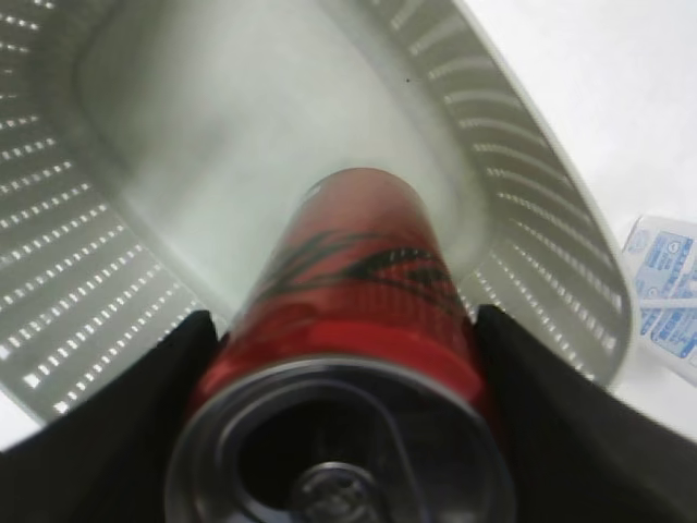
Input: Is it more than 10cm from the camera to the basket at (108, 241)?
Output: yes
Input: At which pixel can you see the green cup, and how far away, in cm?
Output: I don't see the green cup anywhere in the frame.
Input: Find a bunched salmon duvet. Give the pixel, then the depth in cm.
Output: I can't spot any bunched salmon duvet.
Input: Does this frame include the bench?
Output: no
